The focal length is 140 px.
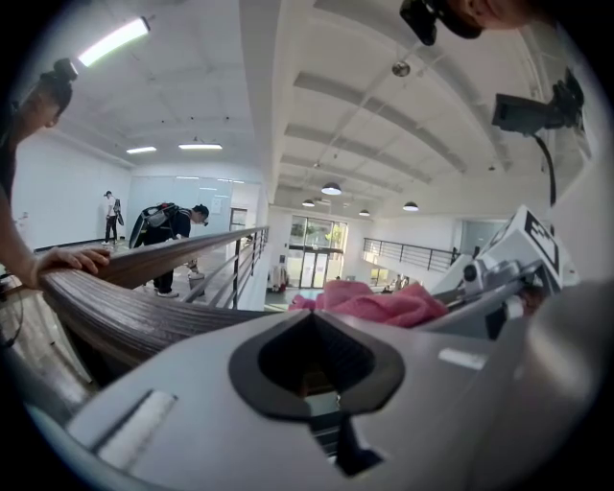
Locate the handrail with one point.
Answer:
(115, 301)

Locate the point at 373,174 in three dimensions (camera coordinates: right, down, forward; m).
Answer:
(2.539, -2.474, 5.029)

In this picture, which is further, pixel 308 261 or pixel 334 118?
pixel 308 261

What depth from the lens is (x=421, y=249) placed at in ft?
16.009

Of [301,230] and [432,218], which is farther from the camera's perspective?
[301,230]

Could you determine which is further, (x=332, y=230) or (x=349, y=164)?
(x=332, y=230)

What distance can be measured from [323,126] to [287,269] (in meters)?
6.727

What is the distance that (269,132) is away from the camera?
4.537 feet

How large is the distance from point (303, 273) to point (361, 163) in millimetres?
6211

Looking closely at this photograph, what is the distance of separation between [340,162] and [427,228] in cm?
425.0

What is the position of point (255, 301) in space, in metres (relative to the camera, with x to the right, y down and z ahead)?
(-0.679, 0.830, 1.717)

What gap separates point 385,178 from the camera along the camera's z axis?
5.200 m

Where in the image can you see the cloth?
[369, 305]

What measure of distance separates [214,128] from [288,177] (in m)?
3.794

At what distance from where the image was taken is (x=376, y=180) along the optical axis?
17.599ft

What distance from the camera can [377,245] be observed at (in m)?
7.038

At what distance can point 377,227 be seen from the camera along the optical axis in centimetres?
724.5

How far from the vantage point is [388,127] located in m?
2.631

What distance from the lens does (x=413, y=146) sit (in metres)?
3.033
